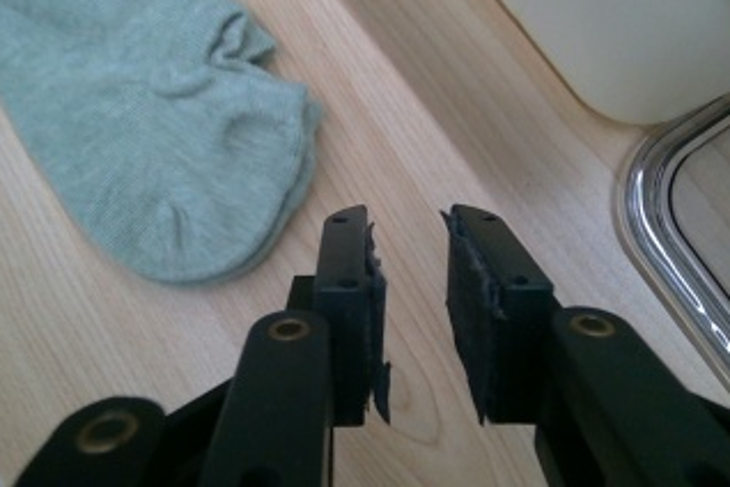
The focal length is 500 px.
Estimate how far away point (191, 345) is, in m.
0.155
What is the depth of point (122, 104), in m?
0.168
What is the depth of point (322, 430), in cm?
5.2
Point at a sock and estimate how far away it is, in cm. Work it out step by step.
Location: (166, 132)
Endpoints: (30, 153), (241, 7)
Apparent size = sqrt((241 - 30)**2 + (153 - 7)**2) = 257 px
Actual size ~ 8.7 cm
Distance = focal length * actual size / apparent size = 500 * 8.7 / 257 = 16.9 cm
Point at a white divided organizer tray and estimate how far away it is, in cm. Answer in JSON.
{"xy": [662, 19], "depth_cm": 11.3}
